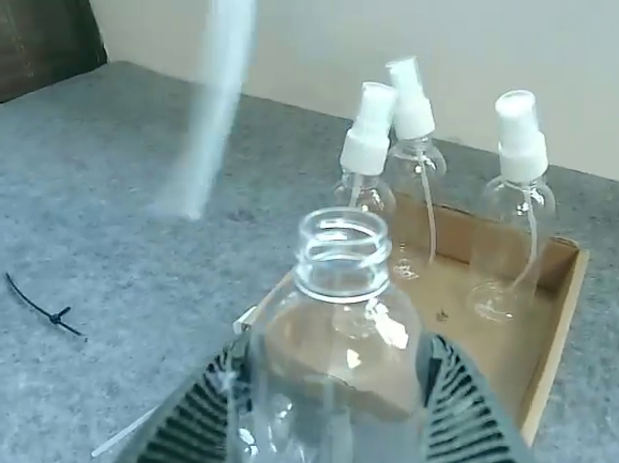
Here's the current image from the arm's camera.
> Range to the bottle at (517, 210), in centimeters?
25.7 cm
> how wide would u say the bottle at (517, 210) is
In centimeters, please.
3.9 cm
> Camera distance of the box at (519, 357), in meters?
0.286 m
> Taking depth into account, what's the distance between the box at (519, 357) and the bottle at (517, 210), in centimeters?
9.0 cm
